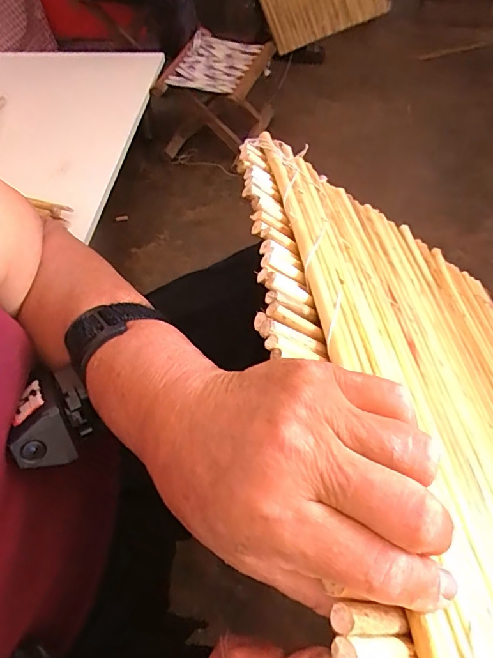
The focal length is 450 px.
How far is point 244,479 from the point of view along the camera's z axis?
5.87 inches

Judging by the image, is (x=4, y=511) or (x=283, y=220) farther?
(x=283, y=220)

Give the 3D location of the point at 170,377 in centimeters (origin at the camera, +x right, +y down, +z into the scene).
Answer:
(-3.6, 2.3, 21.2)

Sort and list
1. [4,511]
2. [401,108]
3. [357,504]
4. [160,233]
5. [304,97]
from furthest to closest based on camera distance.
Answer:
[304,97], [401,108], [160,233], [4,511], [357,504]

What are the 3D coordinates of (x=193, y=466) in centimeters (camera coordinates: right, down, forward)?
(-2.0, 5.1, 17.0)

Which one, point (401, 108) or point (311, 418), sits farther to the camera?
point (401, 108)

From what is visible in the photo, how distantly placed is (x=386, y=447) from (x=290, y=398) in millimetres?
37

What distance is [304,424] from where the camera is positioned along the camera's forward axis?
0.157 meters

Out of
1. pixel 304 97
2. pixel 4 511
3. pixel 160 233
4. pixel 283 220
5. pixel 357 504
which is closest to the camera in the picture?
pixel 357 504

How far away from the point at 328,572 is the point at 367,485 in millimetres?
30

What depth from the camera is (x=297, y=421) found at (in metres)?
0.157

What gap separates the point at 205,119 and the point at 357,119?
1.449 ft

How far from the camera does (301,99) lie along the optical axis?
4.742ft

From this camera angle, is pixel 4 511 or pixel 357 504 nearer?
pixel 357 504

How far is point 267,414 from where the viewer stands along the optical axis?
0.537 ft

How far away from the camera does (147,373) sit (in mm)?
217

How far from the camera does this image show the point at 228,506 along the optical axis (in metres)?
0.152

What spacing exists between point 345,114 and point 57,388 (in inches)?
51.83

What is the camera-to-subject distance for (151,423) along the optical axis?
19.9cm

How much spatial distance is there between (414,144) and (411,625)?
1.215m

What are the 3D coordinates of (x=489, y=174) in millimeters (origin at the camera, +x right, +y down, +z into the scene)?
(585, -371, 1089)

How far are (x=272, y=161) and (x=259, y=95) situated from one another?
1037 mm

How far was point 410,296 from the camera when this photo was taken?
1.216 ft
